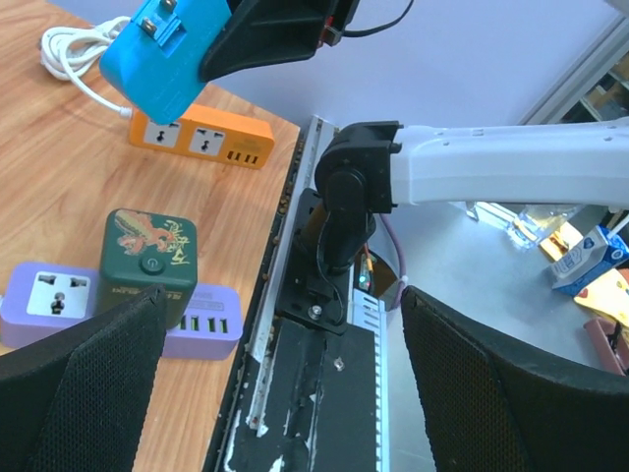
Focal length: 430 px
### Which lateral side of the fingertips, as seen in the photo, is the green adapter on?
Left.

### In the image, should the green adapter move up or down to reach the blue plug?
Up.

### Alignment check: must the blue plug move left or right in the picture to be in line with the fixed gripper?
Right.

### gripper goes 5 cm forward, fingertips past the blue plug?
Nope.

